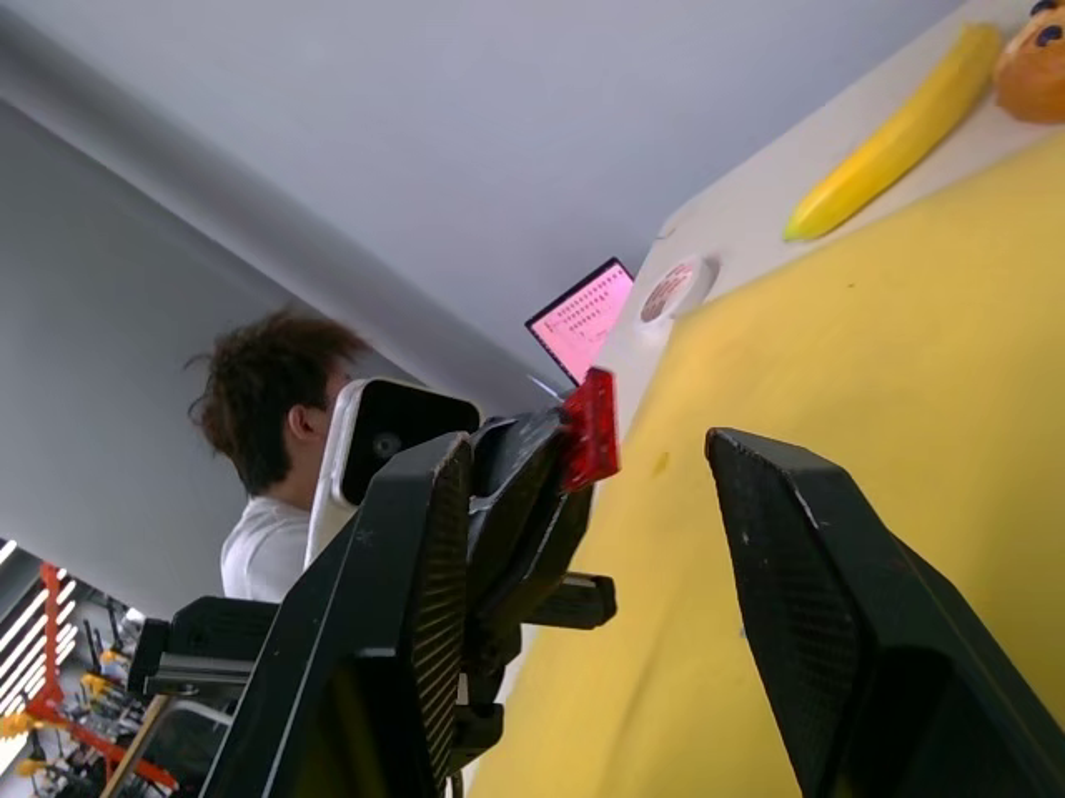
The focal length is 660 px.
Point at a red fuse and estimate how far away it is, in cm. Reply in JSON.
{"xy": [589, 429], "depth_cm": 10.2}
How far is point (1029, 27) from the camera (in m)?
0.39
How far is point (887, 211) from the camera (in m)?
0.47
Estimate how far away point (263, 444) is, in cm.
86.4
